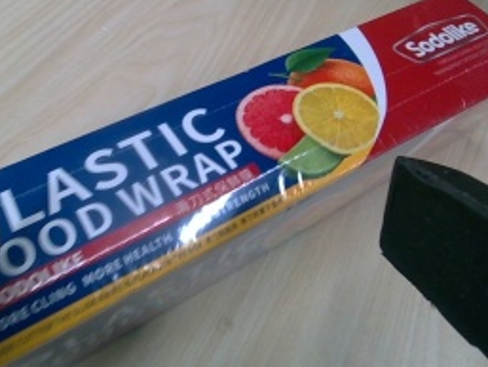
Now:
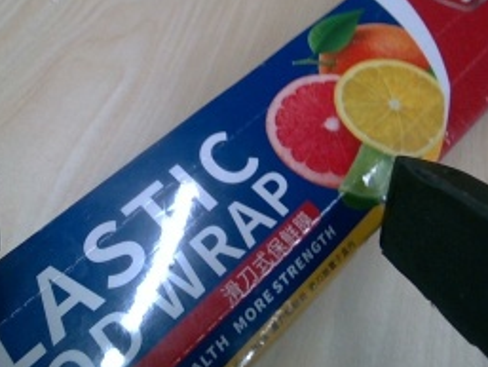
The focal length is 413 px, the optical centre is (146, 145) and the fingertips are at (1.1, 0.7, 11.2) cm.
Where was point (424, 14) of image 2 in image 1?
[382, 59]
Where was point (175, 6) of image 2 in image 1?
[203, 44]
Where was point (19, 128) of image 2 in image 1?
[65, 125]
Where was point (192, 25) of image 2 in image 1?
[216, 61]
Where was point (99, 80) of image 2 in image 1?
[135, 95]
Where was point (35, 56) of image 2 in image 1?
[84, 71]
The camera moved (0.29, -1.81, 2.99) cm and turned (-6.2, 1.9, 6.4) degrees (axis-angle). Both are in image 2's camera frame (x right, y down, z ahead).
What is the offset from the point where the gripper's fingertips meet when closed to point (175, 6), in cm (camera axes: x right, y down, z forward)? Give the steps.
Match in image 1: (203, 44)
Lens distortion: small
With the camera's turn undone = (203, 44) rotated by (6.2, -1.9, -6.4) degrees = (176, -10)
Shift in y = -10 - 6 = -16 px
Pixels from centre = -10 - 145 = -155 px
Depth = (focal length * move down - pixels from centre * move ahead) / shift = (413 * (-1.81) - (-155) * 2.99) / (-16) = (-747.53 - (-463.45)) / (-16) = -284.08 / (-16) = 17.8 cm
Right of the camera = (x - centre x) * depth / focal length = (175 - 146) * 17.8 / 413 = 1.2 cm
Down from the camera = (y - centre y) * depth / focal length = (6 - 145) * 17.8 / 413 = -6.0 cm
Offset = (right, down, depth) - fingertips = (1.2, -6.0, 17.8) - (1.1, 0.7, 11.2) = (0.1, -6.7, 6.6) cm
Between the fingers? no
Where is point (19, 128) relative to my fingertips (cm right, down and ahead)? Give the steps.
Match in image 1: (65, 125)
Lens distortion: small
With the camera's turn undone = (65, 125) rotated by (6.2, -1.9, -6.4) degrees = (46, 90)
Shift in y = 90 - 128 = -38 px
Pixels from centre = 90 - 145 = -55 px
Depth = (focal length * move down - pixels from centre * move ahead) / shift = (413 * (-1.81) - (-55) * 2.99) / (-38) = (-747.53 - (-164.45)) / (-38) = -583.08 / (-38) = 15.3 cm
Right of the camera = (x - centre x) * depth / focal length = (19 - 146) * 15.3 / 413 = -4.7 cm
Down from the camera = (y - centre y) * depth / focal length = (128 - 145) * 15.3 / 413 = -0.6 cm
Offset = (right, down, depth) - fingertips = (-4.7, -0.6, 15.3) - (1.1, 0.7, 11.2) = (-5.8, -1.3, 4.1) cm
Between the fingers? no
